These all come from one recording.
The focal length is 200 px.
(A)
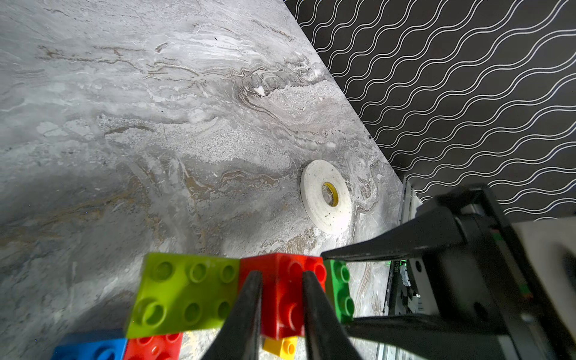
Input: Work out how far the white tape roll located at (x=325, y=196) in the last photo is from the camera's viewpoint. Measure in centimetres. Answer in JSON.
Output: {"value_cm": 34.8}
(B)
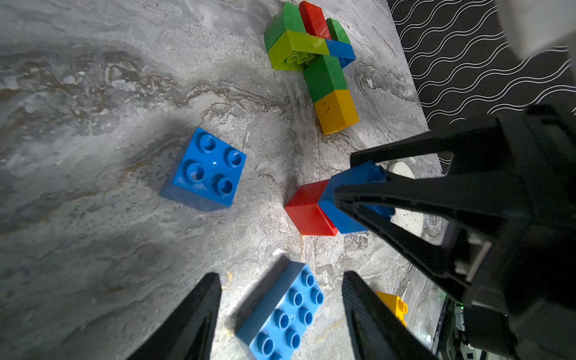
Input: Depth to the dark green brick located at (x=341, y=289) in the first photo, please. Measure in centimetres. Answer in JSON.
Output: {"value_cm": 12.4}
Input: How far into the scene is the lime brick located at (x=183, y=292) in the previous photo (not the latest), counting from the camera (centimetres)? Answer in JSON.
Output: {"value_cm": 9.4}
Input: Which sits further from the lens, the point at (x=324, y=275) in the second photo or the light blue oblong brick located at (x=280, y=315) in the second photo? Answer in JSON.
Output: {"value": "point at (x=324, y=275) in the second photo"}
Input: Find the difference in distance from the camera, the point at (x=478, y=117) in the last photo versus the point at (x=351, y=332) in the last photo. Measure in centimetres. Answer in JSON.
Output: {"value_cm": 2.5}
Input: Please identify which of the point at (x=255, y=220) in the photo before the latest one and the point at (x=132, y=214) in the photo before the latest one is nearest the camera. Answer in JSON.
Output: {"value": "point at (x=132, y=214) in the photo before the latest one"}
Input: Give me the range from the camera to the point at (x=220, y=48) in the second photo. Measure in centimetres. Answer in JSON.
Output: {"value_cm": 17.4}
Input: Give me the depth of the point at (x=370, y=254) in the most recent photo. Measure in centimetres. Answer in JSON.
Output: {"value_cm": 25.3}
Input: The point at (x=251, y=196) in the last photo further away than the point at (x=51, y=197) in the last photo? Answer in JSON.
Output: {"value": true}
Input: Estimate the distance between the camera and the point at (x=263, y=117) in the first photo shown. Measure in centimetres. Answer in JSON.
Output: {"value_cm": 32.2}
